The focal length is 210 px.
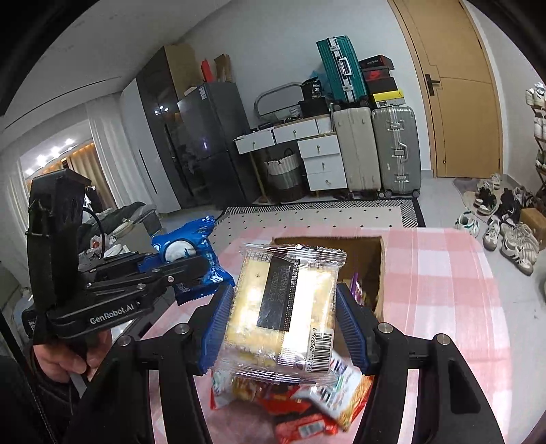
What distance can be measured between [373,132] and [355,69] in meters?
0.703

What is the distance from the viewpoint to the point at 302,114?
200.0 cm

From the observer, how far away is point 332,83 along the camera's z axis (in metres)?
1.689

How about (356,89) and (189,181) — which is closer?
(356,89)

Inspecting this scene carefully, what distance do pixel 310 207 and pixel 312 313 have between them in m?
2.212

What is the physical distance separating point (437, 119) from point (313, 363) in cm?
262.6

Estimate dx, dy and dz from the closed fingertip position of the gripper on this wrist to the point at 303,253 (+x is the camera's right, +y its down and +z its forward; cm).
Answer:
(1.2, -2.5, 0.3)

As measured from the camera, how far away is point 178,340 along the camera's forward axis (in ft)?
0.219

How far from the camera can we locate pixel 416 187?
1805 mm

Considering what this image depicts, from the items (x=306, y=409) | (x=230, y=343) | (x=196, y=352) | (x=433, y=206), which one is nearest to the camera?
(x=196, y=352)

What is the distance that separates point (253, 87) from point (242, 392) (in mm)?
2880

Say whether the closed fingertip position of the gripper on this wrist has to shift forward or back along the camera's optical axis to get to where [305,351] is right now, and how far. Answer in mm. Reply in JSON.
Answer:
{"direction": "back", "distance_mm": 36}

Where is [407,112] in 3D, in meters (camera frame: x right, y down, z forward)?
(1.184, -1.165, 1.467)

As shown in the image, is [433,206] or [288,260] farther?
[433,206]

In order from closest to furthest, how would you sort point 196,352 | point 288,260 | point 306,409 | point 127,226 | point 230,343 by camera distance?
1. point 196,352
2. point 230,343
3. point 288,260
4. point 306,409
5. point 127,226

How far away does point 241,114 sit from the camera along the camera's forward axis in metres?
2.299

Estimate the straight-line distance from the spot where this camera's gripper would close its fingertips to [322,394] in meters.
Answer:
0.165

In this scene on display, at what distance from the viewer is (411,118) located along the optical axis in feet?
4.847

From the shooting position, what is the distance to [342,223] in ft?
5.914

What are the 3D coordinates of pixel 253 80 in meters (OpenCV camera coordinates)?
(-0.373, -1.974, 2.114)

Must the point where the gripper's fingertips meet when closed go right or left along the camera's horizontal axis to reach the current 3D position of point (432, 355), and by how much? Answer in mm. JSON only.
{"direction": "right", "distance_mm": 58}

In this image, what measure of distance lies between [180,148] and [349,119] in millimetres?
2365

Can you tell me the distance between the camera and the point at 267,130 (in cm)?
208.1

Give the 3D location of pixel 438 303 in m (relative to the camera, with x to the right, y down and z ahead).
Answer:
(0.296, 0.128, 0.300)

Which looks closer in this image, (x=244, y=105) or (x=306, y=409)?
(x=306, y=409)

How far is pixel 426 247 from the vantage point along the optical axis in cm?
43.8

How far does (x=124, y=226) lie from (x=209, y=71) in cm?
227.7
